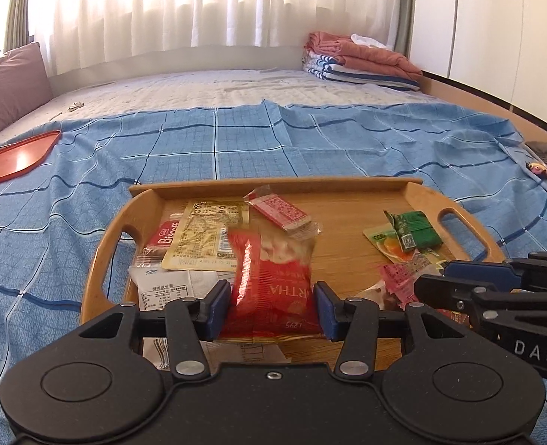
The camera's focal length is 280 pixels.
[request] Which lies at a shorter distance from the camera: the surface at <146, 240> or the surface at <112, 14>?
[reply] the surface at <146, 240>
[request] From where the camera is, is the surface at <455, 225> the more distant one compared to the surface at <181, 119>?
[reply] no
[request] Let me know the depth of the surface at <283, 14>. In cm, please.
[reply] 123.7 centimeters
